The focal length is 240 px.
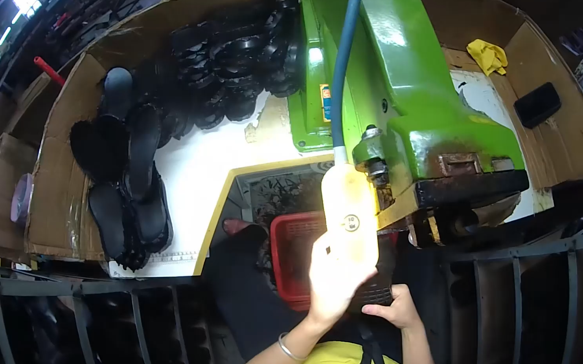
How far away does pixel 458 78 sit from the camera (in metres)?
0.530

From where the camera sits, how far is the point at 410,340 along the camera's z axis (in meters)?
0.334

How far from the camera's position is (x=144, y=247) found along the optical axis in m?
0.405

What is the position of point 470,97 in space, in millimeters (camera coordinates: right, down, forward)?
(484, -250, 504)

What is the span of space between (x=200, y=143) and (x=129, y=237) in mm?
255

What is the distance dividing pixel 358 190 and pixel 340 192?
0.012 metres

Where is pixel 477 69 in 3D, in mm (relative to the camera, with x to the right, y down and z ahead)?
(584, -389, 544)

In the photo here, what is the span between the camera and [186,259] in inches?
17.15

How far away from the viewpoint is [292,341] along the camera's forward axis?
1.006 feet

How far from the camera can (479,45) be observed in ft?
1.647

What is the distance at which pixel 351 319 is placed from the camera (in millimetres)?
547

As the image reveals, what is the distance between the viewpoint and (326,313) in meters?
0.284

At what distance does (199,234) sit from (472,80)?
0.840 meters

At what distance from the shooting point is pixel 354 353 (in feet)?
1.197

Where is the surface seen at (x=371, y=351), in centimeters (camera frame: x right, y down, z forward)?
(15.7, 33.8, 37.7)
